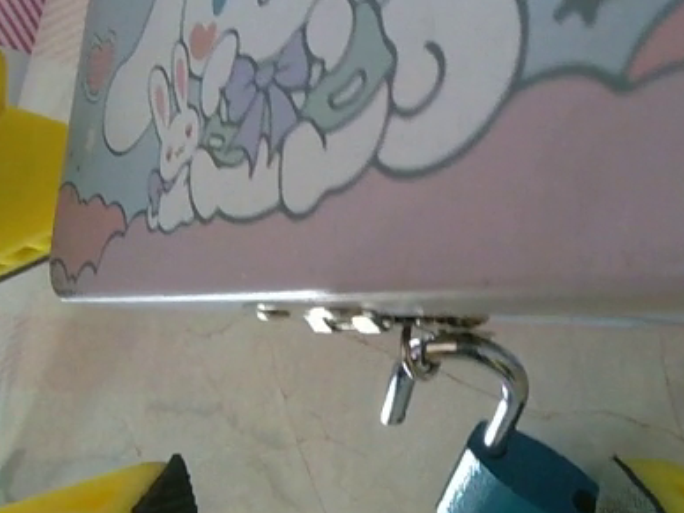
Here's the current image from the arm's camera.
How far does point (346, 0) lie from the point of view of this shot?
Around 0.075 m.
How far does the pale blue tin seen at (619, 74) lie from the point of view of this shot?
Around 0.046 m.
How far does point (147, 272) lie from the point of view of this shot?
Around 0.111 m.
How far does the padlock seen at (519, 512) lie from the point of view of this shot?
Around 0.115 m.
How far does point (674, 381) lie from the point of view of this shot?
Around 0.115 m.
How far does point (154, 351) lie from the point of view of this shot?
Around 0.292 m.
